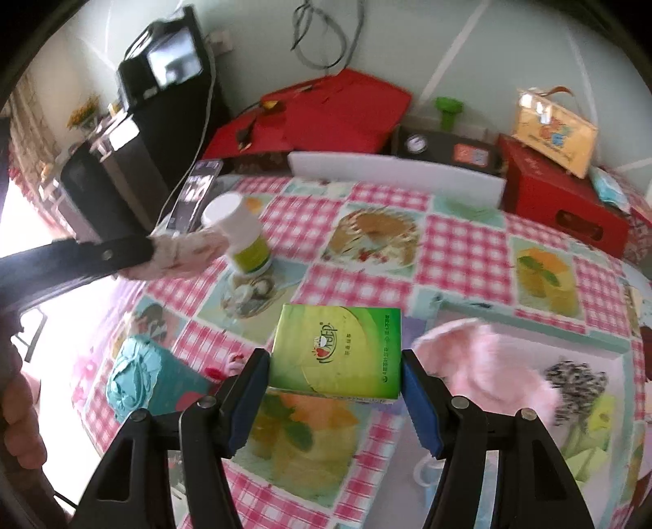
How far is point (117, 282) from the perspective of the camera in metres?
0.352

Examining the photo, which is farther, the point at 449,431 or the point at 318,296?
the point at 318,296

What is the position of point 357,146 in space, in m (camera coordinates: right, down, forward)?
(0.047, -0.248, 0.392)

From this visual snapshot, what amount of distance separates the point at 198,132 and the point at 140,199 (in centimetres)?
39.0

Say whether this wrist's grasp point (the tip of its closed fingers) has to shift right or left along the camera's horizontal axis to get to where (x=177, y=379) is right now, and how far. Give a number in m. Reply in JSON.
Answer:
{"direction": "left", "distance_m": 0.124}

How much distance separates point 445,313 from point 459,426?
18.9 cm

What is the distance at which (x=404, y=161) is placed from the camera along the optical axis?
370mm

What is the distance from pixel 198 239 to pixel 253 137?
491 mm

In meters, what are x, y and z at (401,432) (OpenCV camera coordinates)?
(0.059, 0.122, 0.179)

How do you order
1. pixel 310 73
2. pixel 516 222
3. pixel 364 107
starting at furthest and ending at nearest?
1. pixel 310 73
2. pixel 364 107
3. pixel 516 222

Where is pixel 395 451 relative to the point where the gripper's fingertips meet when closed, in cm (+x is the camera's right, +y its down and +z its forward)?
(5.3, 9.9, 4.1)

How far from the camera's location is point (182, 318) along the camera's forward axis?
28.7 centimetres

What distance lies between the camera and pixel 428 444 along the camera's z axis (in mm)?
70

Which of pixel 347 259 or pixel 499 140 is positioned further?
pixel 499 140

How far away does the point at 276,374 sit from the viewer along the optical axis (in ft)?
0.374

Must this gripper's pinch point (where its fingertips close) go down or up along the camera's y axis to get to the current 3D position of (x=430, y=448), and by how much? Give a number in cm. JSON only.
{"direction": "down", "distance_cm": 1.9}

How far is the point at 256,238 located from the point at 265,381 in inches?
7.72

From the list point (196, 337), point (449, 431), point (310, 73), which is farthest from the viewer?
point (310, 73)

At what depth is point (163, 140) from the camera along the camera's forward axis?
480mm

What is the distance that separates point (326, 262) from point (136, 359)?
23.4cm

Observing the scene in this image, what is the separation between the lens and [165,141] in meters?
0.487

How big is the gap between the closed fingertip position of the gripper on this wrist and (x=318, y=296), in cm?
15.1

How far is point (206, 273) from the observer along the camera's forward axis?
1.070 feet

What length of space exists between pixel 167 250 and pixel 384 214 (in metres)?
0.280

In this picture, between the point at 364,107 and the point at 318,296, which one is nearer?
the point at 318,296

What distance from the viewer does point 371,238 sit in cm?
31.5

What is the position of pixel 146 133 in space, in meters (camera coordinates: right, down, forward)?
(-0.489, -0.408, 0.435)
